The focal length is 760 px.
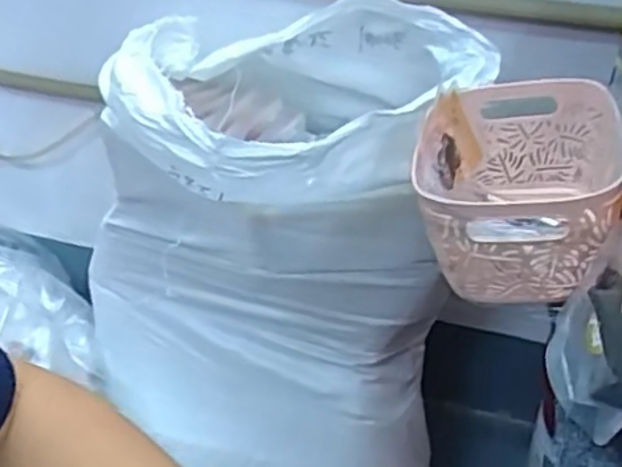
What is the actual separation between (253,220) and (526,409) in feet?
2.168

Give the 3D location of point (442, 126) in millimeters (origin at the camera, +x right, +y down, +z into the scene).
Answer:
(121, -98, 692)

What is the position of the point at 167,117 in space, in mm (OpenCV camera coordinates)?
(-145, -118, 772)

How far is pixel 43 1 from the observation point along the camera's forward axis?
3.735 feet

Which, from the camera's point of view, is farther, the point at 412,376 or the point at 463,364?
the point at 463,364

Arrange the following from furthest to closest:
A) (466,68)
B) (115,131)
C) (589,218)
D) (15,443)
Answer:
(115,131) > (466,68) > (589,218) > (15,443)

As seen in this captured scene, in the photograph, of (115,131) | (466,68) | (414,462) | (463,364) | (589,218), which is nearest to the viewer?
(589,218)

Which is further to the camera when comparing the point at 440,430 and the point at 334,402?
the point at 440,430

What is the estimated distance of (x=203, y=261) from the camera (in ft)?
3.387

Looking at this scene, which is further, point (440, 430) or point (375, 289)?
point (440, 430)

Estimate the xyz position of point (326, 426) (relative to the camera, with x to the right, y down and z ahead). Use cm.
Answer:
(2.2, 27.6, 109.1)

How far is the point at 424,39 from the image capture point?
93.6cm

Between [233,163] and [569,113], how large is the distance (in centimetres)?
32.7

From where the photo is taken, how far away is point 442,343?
4.288 ft

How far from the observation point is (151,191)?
99.7 cm

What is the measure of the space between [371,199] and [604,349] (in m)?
0.403

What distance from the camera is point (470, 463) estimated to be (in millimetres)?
1369

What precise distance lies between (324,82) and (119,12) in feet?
1.075

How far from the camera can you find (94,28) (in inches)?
44.90

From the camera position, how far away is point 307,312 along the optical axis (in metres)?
1.048

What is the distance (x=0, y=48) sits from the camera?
1.197 m

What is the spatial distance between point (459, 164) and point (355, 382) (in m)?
0.445

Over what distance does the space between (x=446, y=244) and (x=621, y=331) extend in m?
0.146
